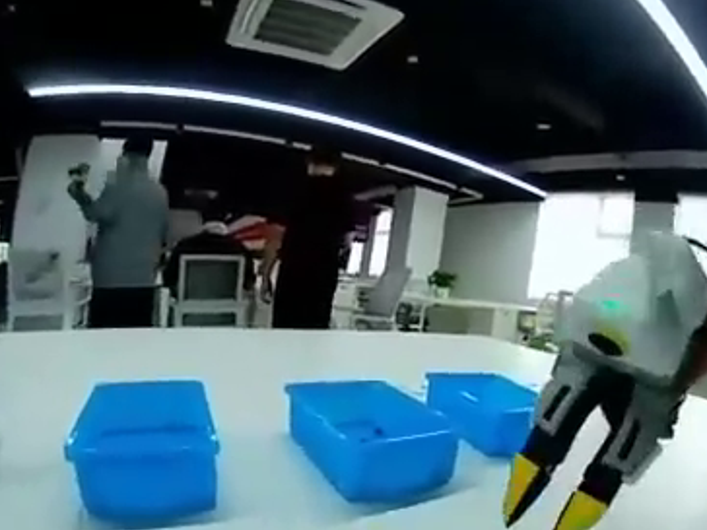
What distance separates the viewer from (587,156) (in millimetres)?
3947

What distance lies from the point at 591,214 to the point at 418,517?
207.72 inches

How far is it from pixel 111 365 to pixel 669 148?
4.405 meters

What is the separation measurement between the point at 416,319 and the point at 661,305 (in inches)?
175.80

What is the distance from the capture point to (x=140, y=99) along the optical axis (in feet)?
12.223

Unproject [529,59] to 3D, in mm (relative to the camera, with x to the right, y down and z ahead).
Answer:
(1126, -1561, 2508)

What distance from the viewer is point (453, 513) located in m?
0.271

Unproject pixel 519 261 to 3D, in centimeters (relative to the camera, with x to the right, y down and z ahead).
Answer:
(210.3, -9.9, 496.5)

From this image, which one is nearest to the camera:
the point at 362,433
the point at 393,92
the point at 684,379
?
the point at 684,379

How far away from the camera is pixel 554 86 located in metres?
2.773

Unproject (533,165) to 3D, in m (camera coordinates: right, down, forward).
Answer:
(2.077, -1.289, 4.550)

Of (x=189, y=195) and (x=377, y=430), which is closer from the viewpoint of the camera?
(x=377, y=430)

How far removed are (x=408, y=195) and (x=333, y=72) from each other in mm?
2512

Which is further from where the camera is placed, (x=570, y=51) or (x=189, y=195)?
(x=189, y=195)

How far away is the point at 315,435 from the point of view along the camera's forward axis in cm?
34.4

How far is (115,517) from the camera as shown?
21.9 centimetres

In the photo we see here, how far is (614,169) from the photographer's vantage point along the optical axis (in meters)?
3.812

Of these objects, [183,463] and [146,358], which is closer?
[183,463]

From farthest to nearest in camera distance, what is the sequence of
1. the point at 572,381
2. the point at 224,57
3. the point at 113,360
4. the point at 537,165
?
the point at 537,165 > the point at 224,57 > the point at 113,360 > the point at 572,381

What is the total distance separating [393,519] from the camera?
26.1 centimetres

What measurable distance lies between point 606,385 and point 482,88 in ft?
11.125

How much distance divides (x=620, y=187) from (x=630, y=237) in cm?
68.3

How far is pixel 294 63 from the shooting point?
305.2cm
